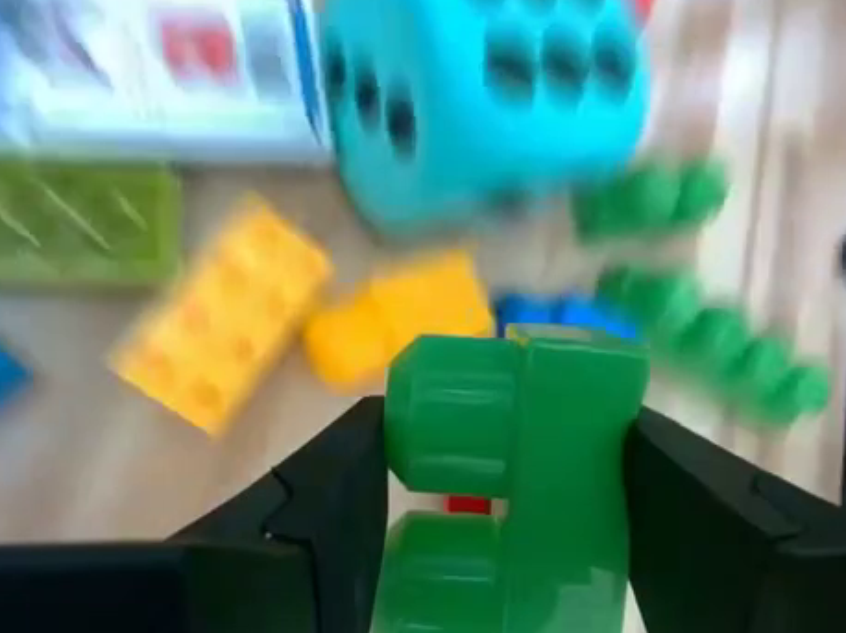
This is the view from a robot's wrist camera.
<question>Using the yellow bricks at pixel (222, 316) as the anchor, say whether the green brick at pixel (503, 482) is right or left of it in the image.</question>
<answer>Right</answer>
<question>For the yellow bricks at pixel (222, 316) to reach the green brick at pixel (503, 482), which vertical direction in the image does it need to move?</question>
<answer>Down</answer>
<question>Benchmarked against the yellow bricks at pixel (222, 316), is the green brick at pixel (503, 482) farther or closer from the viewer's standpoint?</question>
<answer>Closer</answer>
